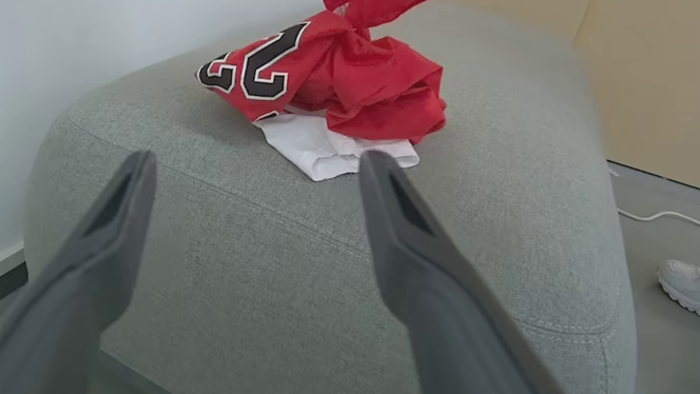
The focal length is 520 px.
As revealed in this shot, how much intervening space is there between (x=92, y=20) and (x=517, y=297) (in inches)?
22.13

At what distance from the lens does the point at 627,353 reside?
1.339ft

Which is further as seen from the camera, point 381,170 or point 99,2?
point 99,2

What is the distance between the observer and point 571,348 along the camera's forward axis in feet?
1.243

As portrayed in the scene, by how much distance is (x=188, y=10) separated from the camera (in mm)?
764

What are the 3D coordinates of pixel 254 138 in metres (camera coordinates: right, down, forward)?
(-0.082, -0.051, 0.436)

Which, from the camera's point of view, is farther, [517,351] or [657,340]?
[657,340]

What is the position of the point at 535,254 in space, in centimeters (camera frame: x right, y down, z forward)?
(13.5, 4.1, 40.9)

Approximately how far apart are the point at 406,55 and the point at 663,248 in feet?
3.260

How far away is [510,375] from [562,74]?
861 millimetres

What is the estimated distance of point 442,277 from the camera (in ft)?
0.288

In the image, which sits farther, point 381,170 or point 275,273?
point 275,273

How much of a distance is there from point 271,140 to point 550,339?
9.90 inches

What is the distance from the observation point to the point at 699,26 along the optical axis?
4.336ft

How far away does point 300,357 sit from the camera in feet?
1.313

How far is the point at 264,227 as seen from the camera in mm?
395

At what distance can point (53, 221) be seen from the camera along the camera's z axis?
43.5cm

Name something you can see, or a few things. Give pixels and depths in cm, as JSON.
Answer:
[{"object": "jersey", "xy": [335, 76], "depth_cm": 40.2}]
